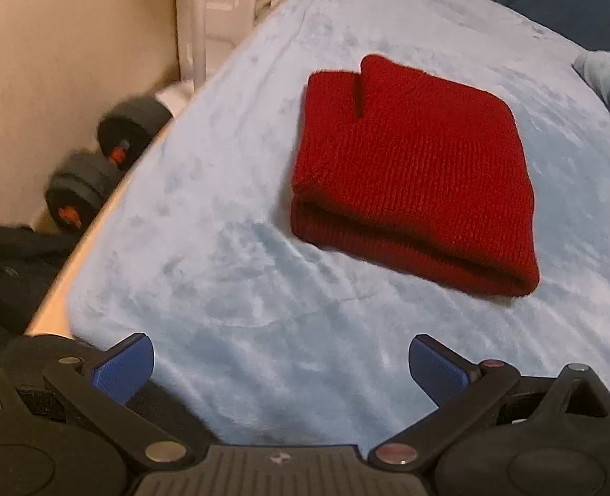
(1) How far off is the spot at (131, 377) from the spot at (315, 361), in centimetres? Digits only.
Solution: 19.8
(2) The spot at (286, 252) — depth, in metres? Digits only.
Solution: 0.350
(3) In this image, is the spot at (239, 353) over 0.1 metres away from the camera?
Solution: Yes
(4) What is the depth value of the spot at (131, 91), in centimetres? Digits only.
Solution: 98.6
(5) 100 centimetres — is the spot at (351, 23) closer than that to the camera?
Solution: Yes
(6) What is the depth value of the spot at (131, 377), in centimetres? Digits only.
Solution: 11.5
